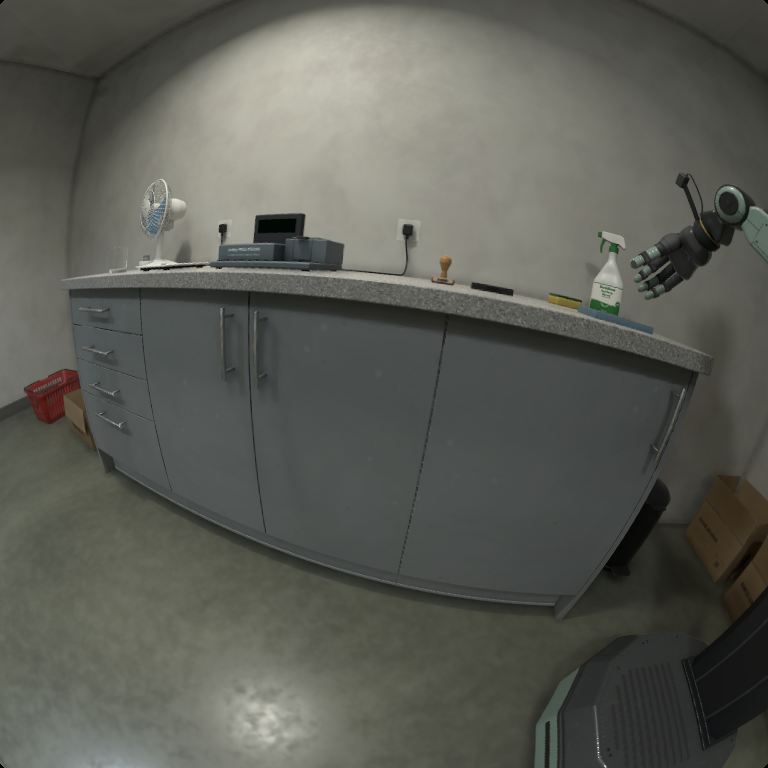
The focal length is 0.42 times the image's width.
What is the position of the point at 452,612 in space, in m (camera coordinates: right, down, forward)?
(0.215, 0.716, 0.831)

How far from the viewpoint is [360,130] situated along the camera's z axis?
3.168ft

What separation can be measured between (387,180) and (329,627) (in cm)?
147.3

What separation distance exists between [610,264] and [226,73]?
6.169 ft

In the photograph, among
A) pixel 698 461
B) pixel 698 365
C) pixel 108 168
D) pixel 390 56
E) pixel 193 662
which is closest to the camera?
pixel 698 365

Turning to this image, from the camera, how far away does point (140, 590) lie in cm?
68.2

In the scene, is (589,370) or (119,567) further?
(119,567)

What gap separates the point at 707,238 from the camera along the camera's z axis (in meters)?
0.312

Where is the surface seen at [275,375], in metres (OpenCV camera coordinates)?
(-0.240, -0.019, 0.694)

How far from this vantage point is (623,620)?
2.317 ft

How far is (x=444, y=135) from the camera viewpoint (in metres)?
0.913

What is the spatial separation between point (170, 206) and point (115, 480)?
1.241 metres

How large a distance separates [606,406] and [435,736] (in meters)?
0.873

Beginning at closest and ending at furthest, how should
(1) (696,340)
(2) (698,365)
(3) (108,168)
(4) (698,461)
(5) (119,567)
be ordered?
(2) (698,365), (5) (119,567), (1) (696,340), (4) (698,461), (3) (108,168)

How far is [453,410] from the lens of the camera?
625mm

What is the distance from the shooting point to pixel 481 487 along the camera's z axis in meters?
0.665

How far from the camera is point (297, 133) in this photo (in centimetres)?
101.1

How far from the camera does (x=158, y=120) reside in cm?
107.7

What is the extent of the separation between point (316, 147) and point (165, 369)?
0.982 meters

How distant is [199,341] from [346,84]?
114.3 cm

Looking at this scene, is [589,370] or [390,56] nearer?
[589,370]

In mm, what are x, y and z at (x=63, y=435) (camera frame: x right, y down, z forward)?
(-1935, 311, 1266)
